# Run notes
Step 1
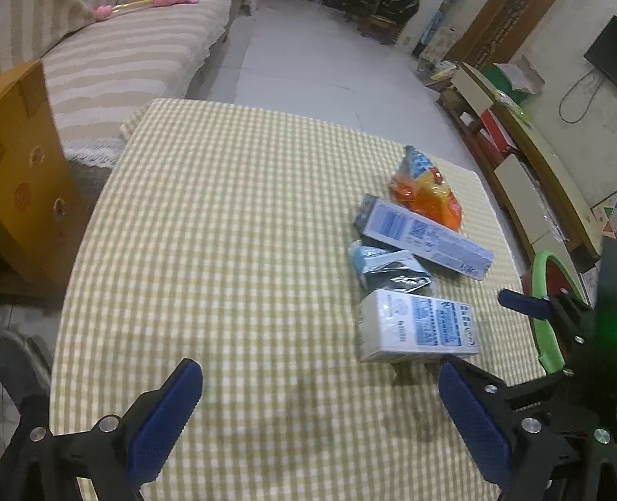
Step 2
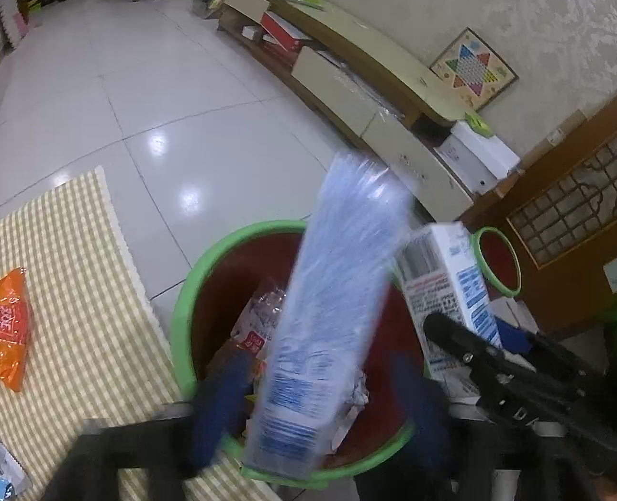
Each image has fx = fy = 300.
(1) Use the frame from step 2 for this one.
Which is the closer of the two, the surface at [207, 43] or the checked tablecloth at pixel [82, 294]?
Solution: The checked tablecloth at pixel [82, 294]
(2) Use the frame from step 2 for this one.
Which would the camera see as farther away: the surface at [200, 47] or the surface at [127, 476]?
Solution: The surface at [200, 47]
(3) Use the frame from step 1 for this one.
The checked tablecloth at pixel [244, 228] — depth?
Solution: 265 millimetres
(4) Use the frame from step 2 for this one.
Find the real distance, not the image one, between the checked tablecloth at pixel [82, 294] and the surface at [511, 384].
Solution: 322 millimetres
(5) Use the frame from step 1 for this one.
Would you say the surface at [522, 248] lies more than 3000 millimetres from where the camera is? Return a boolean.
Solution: False
